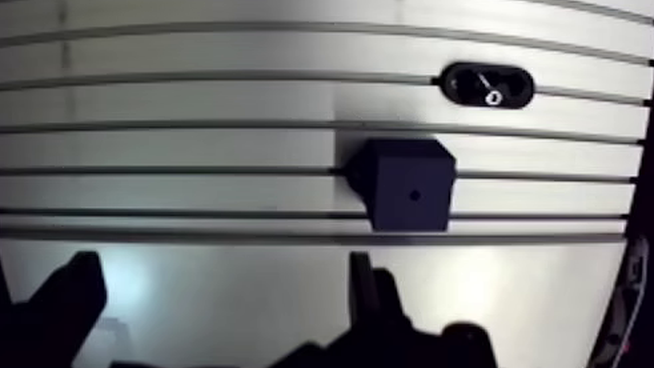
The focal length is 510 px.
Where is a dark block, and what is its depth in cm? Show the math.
Location: (401, 168)
Edge pixels: (400, 139), (400, 230)
Apparent span = 230 - 139 = 91 px
True span ≈ 8.9 cm
Distance from the camera = focal length × true span / apparent span = 510 × 8.9 / 91 = 49.9 cm
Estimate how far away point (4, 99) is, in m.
0.487
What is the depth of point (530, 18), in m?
0.478
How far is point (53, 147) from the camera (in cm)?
51.0
